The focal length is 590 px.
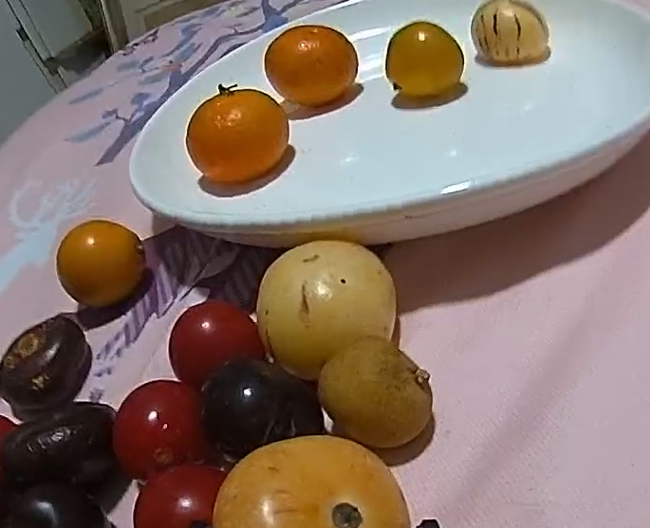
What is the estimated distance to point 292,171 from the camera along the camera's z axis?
262 mm

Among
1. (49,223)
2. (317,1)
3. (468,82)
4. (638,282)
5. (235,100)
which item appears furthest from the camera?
(317,1)

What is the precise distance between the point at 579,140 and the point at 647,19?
0.09m

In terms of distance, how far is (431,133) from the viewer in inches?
9.99

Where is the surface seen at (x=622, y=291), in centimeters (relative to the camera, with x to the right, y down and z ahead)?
(9.0, 0.5, 16.1)

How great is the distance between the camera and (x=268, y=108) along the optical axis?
252mm

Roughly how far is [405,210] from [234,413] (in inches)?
2.87

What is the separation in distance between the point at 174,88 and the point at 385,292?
368mm

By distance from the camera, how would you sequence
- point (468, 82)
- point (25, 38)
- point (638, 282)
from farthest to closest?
point (25, 38), point (468, 82), point (638, 282)

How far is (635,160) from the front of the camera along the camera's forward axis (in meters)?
0.21

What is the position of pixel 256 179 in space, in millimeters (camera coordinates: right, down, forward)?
(-31, -39, 265)

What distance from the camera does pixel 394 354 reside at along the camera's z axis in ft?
0.47

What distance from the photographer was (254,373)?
0.15 meters

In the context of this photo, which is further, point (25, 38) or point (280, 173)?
point (25, 38)

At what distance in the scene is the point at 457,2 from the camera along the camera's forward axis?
13.29 inches

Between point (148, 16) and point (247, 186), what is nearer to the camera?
point (247, 186)

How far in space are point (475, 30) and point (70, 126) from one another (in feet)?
1.22

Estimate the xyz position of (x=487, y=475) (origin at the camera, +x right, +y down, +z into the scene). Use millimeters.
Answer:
(40, 50, 131)

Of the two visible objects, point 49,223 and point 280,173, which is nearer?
point 280,173

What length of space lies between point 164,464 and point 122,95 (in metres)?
0.46

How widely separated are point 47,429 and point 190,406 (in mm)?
45

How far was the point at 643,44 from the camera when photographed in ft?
0.76

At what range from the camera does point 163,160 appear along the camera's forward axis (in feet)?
0.91
